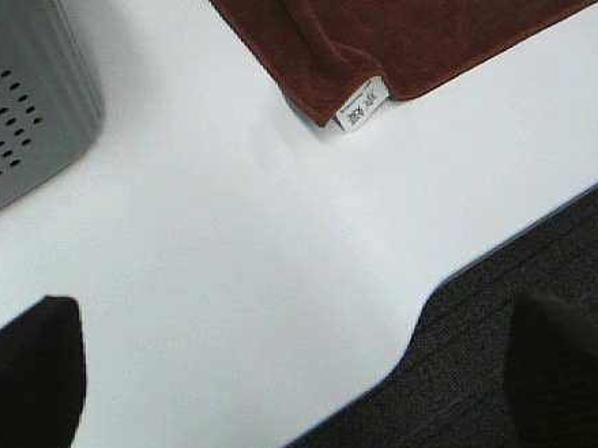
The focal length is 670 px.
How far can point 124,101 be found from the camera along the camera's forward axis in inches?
15.78

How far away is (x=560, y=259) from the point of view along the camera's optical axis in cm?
115.1

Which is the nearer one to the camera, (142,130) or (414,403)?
(142,130)

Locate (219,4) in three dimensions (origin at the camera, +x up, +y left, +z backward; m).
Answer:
(0.143, 0.051, -0.427)

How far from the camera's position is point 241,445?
1.079 feet

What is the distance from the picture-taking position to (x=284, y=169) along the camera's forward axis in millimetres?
384

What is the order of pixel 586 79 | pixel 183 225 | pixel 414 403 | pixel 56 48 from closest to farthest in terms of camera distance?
pixel 56 48
pixel 183 225
pixel 586 79
pixel 414 403

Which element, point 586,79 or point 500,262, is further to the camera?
point 500,262

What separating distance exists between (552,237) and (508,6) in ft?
2.67

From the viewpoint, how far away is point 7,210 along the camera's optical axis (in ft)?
1.23

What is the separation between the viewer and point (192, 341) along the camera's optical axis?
34.7cm

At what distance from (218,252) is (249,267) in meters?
0.02

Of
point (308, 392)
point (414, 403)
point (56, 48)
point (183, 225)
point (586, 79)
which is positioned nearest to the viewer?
point (56, 48)

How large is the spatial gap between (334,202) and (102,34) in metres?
0.19

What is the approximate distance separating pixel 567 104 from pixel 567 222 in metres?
0.84

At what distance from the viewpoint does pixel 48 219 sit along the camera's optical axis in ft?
1.22

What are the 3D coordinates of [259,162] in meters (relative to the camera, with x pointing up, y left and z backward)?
(0.035, 0.023, -0.386)

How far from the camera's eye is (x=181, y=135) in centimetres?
39.2

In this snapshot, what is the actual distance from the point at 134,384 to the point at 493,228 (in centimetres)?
20.5

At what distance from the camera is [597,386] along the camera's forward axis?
3.69 inches

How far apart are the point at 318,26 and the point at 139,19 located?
0.385 ft

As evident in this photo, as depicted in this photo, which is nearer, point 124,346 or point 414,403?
point 124,346

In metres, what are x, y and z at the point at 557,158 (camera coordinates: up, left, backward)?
(0.038, -0.149, -0.387)
